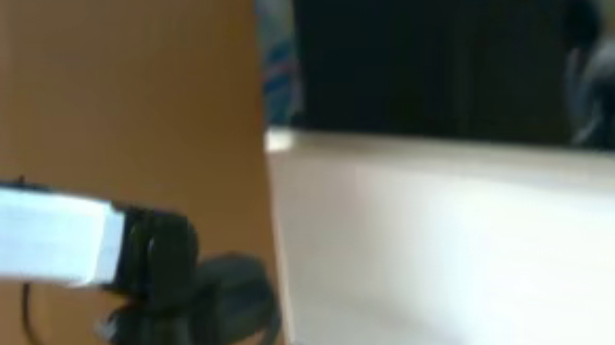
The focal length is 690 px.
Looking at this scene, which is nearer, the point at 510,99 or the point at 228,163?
the point at 228,163

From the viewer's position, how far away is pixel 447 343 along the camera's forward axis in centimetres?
91.7

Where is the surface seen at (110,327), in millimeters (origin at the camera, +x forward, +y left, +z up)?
(511, 142, -113)

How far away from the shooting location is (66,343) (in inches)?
39.94

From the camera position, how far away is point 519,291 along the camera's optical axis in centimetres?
80.5

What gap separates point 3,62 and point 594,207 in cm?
78.5

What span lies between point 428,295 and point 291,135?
15.73 inches

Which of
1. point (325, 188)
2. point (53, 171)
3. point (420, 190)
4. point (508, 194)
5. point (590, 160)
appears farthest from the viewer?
point (325, 188)

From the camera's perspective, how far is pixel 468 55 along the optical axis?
4.876ft

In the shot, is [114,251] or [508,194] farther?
[508,194]

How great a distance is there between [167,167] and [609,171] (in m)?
0.67

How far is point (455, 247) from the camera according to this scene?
0.88m

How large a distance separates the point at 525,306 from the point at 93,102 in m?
0.67

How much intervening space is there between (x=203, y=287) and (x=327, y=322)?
64.3 cm

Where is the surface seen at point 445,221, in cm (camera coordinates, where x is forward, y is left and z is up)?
(89.1, -18.3, -6.5)

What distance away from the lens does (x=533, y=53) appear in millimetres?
1591

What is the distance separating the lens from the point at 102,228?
1.508 ft

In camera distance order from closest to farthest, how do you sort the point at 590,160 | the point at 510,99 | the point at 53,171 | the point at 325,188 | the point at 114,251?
the point at 114,251 → the point at 590,160 → the point at 53,171 → the point at 325,188 → the point at 510,99

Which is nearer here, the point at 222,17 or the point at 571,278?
the point at 571,278

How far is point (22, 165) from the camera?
0.97m

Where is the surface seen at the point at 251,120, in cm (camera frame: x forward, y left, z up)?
(118.6, 9.3, 8.9)

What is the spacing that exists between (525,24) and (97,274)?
1.36 metres

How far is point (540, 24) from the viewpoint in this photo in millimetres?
1603
